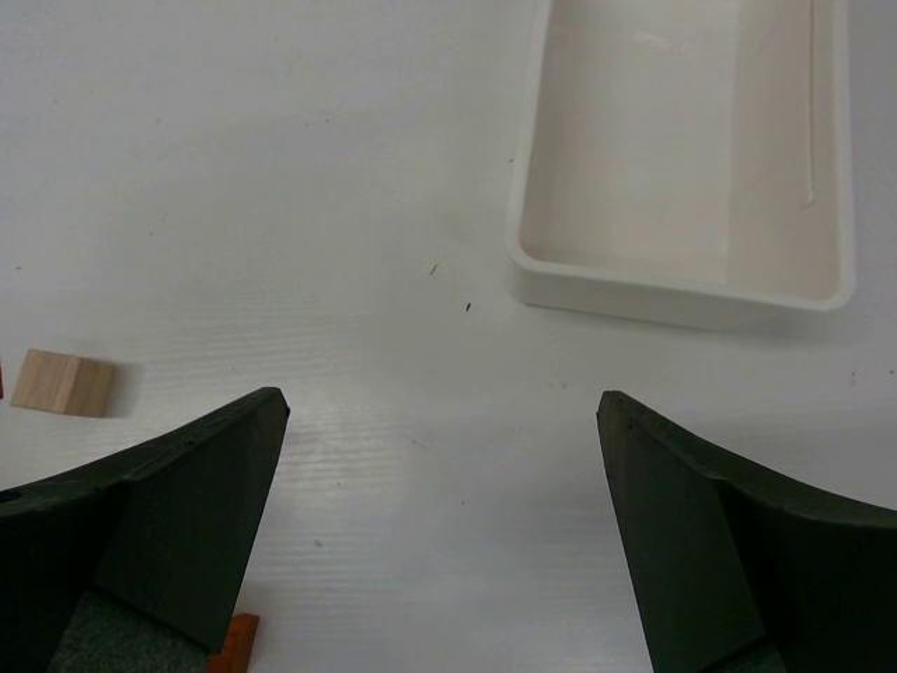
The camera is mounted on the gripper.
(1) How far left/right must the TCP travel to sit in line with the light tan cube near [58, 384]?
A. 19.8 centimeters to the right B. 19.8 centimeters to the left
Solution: B.
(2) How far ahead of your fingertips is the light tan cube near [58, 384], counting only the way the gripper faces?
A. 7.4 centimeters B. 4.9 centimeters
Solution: A.
